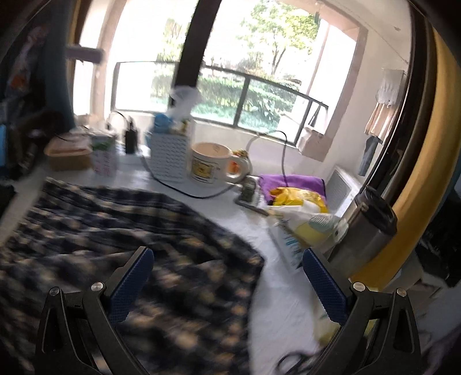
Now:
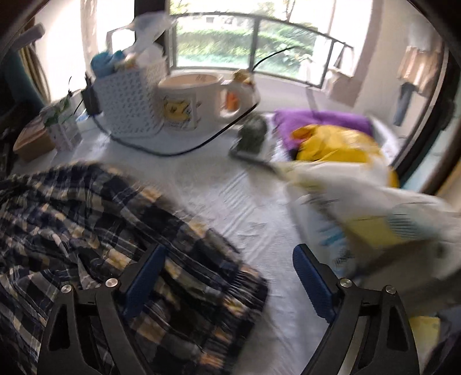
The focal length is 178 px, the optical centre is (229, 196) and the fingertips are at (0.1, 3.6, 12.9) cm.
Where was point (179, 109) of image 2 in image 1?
[206, 170]
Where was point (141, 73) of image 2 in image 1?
[185, 140]
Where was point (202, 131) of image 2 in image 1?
[216, 185]
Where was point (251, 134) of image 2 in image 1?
[248, 192]
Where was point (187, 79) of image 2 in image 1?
[208, 147]
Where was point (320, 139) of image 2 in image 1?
[285, 195]
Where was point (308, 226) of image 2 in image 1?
[278, 237]
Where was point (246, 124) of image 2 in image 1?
[246, 185]
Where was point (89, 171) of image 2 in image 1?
[161, 197]
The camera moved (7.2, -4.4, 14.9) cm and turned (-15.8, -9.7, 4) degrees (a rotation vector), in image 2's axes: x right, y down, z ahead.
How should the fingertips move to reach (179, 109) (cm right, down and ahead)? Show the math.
In image 1: (206, 170)
Lens distortion: too large to triangulate
Estimated depth ≈ 20.8 cm
Right of the camera ≈ -6.6 cm
Down from the camera ≈ -11.5 cm
Offset = (right, down, depth) - fingertips = (-6.6, -11.5, 20.8) - (0.1, 3.6, 12.9) = (-6.7, -15.1, 7.9) cm
Would closing now pinch that exact spot? no
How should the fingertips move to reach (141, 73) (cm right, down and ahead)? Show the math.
In image 1: (185, 140)
Lens distortion: too large to triangulate
Estimated depth ≈ 17.0 cm
Right of the camera ≈ -11.5 cm
Down from the camera ≈ -16.1 cm
Offset = (right, down, depth) - fingertips = (-11.5, -16.1, 17.0) - (0.1, 3.6, 12.9) = (-11.6, -19.7, 4.1) cm
Would closing now pinch that exact spot? no
